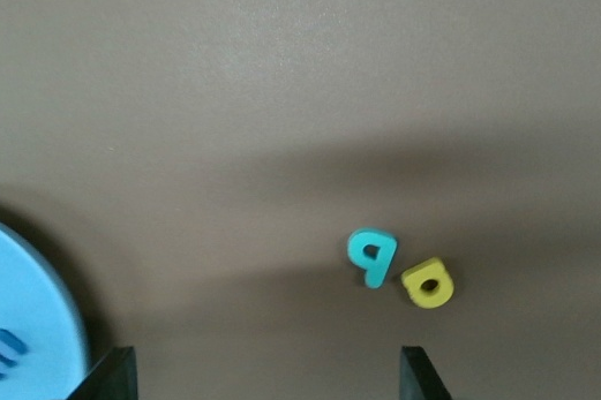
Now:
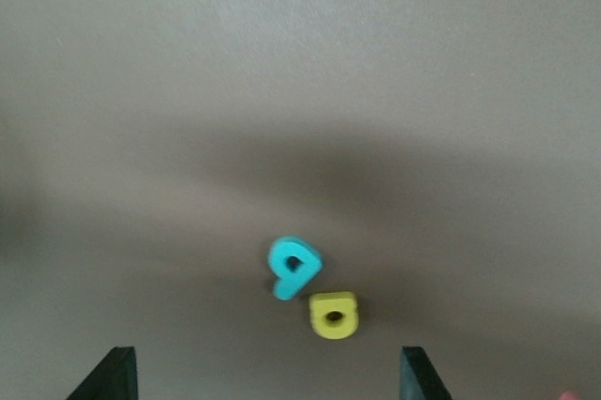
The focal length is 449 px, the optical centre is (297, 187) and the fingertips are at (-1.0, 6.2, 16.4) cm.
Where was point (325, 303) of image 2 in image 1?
[416, 276]
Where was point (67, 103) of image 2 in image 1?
[135, 193]
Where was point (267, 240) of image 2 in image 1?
[341, 239]
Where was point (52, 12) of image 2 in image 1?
[97, 128]
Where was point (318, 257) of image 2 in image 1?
[391, 237]
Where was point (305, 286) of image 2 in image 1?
[389, 268]
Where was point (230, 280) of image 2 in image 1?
[323, 287]
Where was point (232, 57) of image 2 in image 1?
[246, 98]
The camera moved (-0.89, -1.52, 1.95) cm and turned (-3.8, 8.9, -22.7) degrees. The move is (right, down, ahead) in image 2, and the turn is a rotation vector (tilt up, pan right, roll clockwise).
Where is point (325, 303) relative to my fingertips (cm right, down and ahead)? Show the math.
In image 1: (416, 276)
Lens distortion: small
Corrected for the turn = (416, 276) rotated by (3.8, -8.9, 22.7) degrees = (309, 269)
Shift in y = 269 − 303 = -34 px
Pixels from centre = 269 − 187 = 82 px
Depth = (focal length × move down − pixels from centre × move ahead) / shift = (449 × (-1.52) − 82 × 1.95) / (-34) = (-682.48 − 159.9) / (-34) = -842.38 / (-34) = 24.8 cm
Right of the camera = (x − centre x) × depth / focal length = (325 − 297) × 24.8 / 449 = 1.5 cm
Down from the camera = (y − centre y) × depth / focal length = (303 − 187) × 24.8 / 449 = 6.4 cm
From the fingertips = (right, down, depth) − fingertips = (1.5, 6.4, 24.8) − (-1.0, 6.2, 16.4) = (2.5, 0.2, 8.4) cm
Between the fingers? no
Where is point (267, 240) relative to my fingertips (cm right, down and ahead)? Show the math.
In image 1: (341, 239)
Lens distortion: small
Corrected for the turn = (341, 239) rotated by (3.8, -8.9, 22.7) degrees = (255, 209)
Shift in y = 209 − 240 = -31 px
Pixels from centre = 209 − 187 = 22 px
Depth = (focal length × move down − pixels from centre × move ahead) / shift = (449 × (-1.52) − 22 × 1.95) / (-31) = (-682.48 − 42.9) / (-31) = -725.38 / (-31) = 23.4 cm
Right of the camera = (x − centre x) × depth / focal length = (267 − 297) × 23.4 / 449 = -1.6 cm
Down from the camera = (y − centre y) × depth / focal length = (240 − 187) × 23.4 / 449 = 2.8 cm
From the fingertips = (right, down, depth) − fingertips = (-1.6, 2.8, 23.4) − (-1.0, 6.2, 16.4) = (-0.6, -3.4, 7.0) cm
Between the fingers? no
